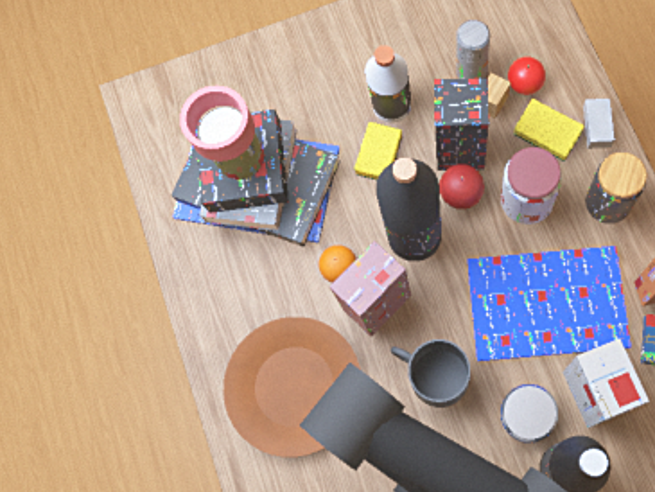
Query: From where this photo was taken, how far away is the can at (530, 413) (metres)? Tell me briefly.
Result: 1.31 m or so.
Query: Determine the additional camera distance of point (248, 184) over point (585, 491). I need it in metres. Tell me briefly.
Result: Point (248, 184) sits 0.26 m further back.
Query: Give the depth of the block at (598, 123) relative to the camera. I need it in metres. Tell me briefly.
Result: The camera is 1.42 m from the block at (598, 123).
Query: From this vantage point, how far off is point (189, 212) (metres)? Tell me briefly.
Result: Roughly 1.50 m.
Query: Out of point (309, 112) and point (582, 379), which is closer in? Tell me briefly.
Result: Point (582, 379) is nearer.
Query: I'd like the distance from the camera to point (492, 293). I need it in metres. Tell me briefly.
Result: Around 1.39 m.
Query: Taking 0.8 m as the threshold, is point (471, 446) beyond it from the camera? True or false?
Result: True.
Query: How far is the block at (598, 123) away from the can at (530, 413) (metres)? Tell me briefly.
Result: Best guess: 0.48 m.
